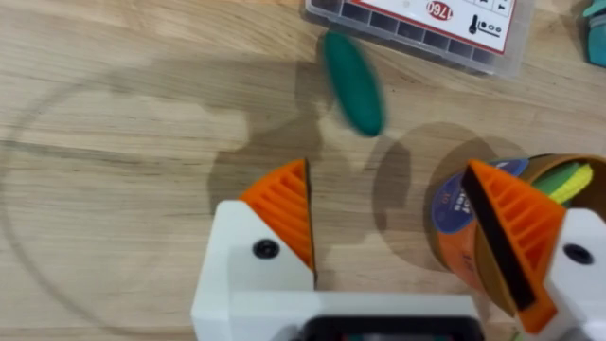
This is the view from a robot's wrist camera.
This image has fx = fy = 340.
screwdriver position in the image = Not in this picture
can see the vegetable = Yes
